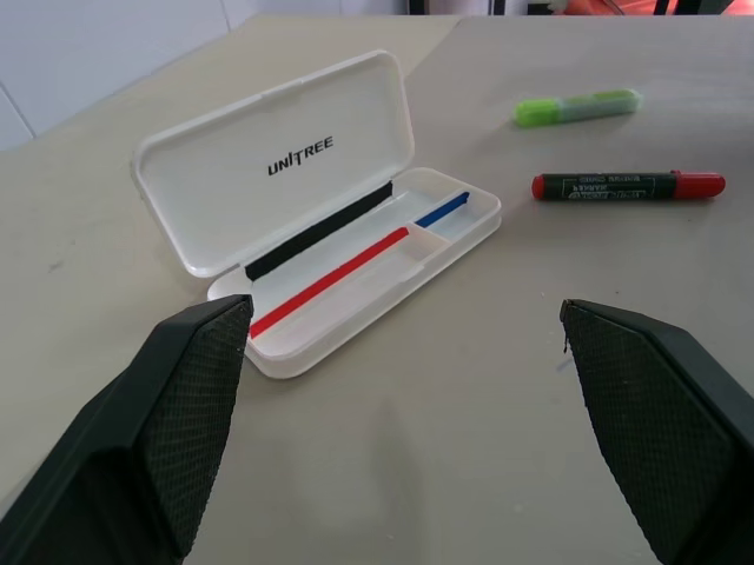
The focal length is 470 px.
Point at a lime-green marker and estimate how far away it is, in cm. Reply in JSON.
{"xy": [577, 106], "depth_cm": 38.4}
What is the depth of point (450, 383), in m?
0.220
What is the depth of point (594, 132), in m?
0.373
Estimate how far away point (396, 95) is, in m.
0.284
